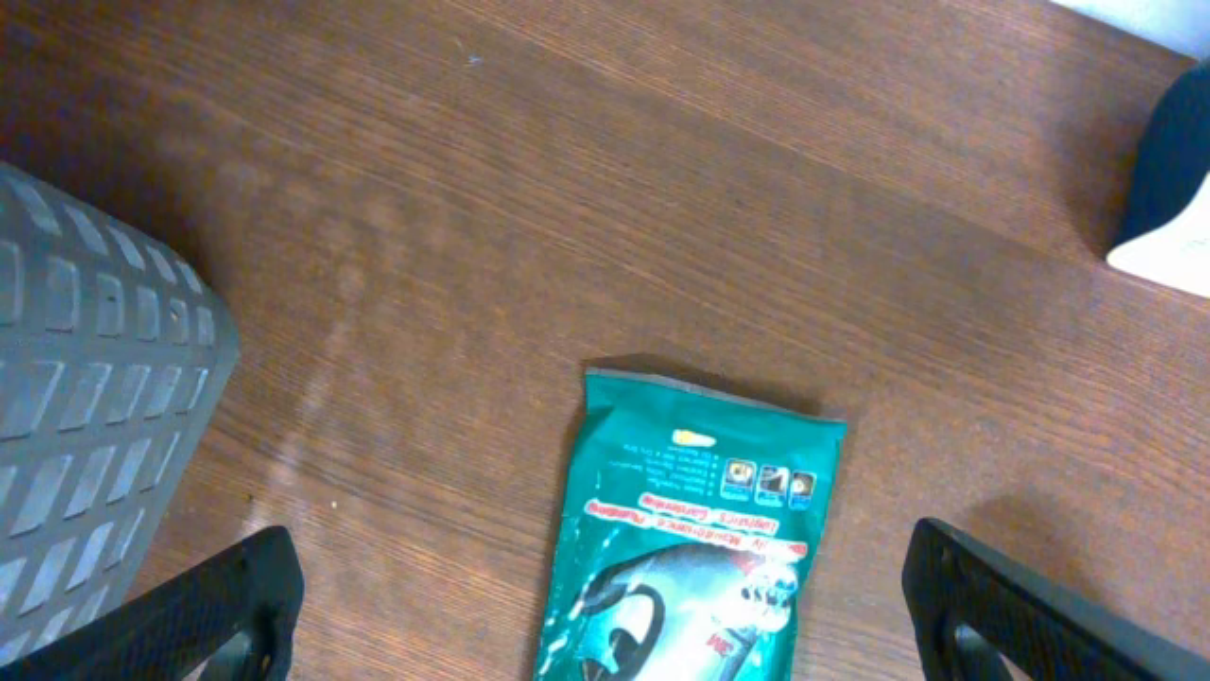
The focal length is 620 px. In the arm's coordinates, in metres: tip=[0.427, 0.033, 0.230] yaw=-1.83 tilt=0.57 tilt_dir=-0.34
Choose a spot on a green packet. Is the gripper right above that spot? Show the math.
Green packet: at (704, 466)
Where the gripper would land: (583, 452)
Gap right in the picture ≈ 0.061 m
Gap up in the picture ≈ -0.005 m
Picture right, in the arm's axes = (cos(yaw), sin(yaw)) = (cos(-1.83), sin(-1.83)) = (-0.256, -0.967)
Picture up, in the arm's axes = (-sin(yaw), cos(yaw)) = (0.967, -0.256)
Move = gap right × picture right + gap up × picture up = 0.061 × (-0.256, -0.967) + (-0.005) × (0.967, -0.256) = (-0.020, -0.058) m
New position = tip + move = (0.427, 0.033) + (-0.020, -0.058) = (0.407, -0.025) m
Length of the move = √((-0.020)² + (-0.058)²) = 0.061 m
Lined up (within 0.02 m)? 0.061 ≥ 0.02, so no
